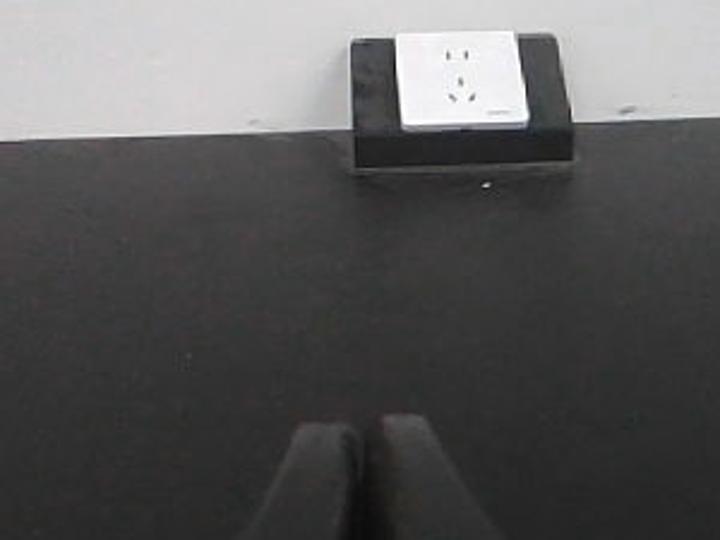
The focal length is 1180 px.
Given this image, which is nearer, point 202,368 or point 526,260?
point 202,368

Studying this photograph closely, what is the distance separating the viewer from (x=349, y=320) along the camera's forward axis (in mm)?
585

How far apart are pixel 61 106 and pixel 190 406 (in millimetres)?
412

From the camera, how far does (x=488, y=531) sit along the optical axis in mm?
94

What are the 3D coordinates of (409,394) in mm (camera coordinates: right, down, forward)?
(21, 54, 517)

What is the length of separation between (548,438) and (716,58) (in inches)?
18.46

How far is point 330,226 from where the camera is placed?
69.6cm

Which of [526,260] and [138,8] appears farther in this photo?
[138,8]

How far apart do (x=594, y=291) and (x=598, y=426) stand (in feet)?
0.428

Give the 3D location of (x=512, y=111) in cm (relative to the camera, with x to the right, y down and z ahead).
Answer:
(10.2, -10.6, 78.4)

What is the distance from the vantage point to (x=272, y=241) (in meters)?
0.679

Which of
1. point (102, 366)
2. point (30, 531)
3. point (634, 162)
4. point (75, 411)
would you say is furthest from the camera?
point (634, 162)

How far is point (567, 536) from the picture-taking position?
0.425 meters

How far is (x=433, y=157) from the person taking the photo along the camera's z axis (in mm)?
781

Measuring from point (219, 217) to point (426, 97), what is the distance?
173 mm

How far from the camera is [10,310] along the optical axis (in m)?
0.605

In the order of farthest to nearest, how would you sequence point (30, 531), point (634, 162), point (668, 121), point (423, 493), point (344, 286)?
point (668, 121) > point (634, 162) > point (344, 286) > point (30, 531) > point (423, 493)

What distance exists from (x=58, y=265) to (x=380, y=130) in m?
0.235

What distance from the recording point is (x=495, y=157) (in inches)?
30.76

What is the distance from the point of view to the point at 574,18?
83.9 cm

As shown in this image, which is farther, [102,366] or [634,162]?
[634,162]

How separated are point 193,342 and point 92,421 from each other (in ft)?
0.252

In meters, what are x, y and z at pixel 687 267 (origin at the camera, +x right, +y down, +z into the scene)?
(0.173, -0.002, 0.629)
